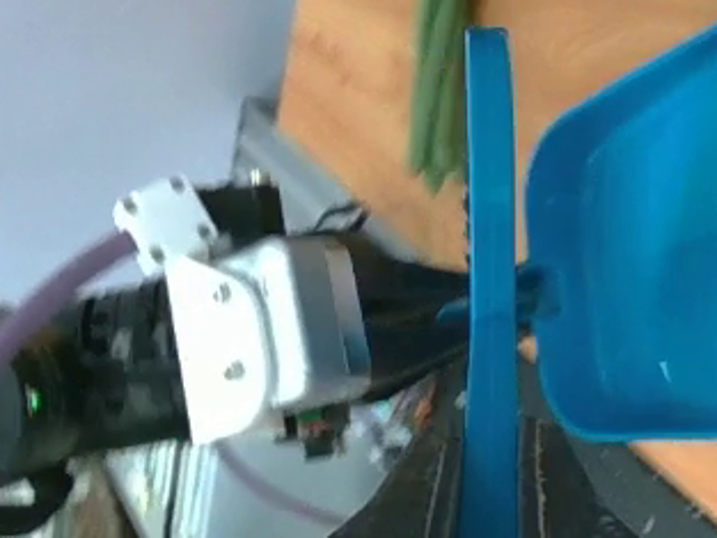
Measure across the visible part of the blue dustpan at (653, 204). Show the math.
True size ≈ 12.2 cm
Endpoints: (632, 75), (691, 439)
Apparent size = √((691 − 632)² + (439 − 75)²) = 369 px
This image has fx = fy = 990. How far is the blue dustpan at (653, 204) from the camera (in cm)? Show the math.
Distance from the camera = focal length × true size / apparent size = 990 × 12.2 / 369 = 32.7 cm
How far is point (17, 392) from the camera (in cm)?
25.2
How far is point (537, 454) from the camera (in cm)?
12.3
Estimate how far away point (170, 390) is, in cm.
31.9
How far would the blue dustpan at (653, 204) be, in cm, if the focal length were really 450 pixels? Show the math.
Distance from the camera = focal length × true size / apparent size = 450 × 12.2 / 369 = 14.9 cm
